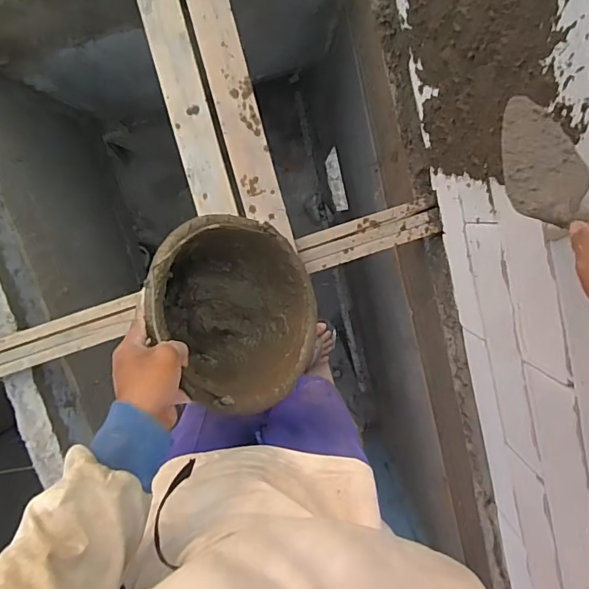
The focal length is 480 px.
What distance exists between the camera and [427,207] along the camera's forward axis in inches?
53.73

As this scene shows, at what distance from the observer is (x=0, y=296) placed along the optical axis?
1435 millimetres

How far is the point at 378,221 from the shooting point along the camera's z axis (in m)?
1.363

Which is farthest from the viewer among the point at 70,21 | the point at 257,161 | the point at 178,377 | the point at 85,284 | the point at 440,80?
the point at 85,284

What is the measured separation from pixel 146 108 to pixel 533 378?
2384 millimetres

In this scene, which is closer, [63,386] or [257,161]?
[257,161]

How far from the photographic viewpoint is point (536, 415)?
3.408 feet

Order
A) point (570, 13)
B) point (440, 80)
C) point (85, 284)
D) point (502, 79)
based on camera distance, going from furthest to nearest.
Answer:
point (85, 284) → point (440, 80) → point (502, 79) → point (570, 13)

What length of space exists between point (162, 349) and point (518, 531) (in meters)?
1.313

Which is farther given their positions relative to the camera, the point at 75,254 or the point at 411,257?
the point at 75,254

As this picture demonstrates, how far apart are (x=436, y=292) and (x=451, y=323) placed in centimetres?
10.0

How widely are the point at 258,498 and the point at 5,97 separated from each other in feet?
5.937

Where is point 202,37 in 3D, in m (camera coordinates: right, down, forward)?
(-0.240, -0.669, 1.250)

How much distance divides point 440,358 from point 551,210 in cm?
124.6

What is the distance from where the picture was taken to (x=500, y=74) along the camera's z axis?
82.5 cm

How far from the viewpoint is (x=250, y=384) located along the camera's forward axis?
2.161 feet

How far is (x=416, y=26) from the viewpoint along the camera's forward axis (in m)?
1.172

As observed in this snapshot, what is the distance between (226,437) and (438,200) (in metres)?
0.950

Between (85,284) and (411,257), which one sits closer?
(411,257)

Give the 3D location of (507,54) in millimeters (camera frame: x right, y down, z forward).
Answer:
(350, -393, 790)

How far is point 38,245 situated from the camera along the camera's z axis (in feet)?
5.579

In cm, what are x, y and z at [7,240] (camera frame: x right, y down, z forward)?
(-92.1, -17.2, 154.5)

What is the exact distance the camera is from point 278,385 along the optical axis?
0.639 meters
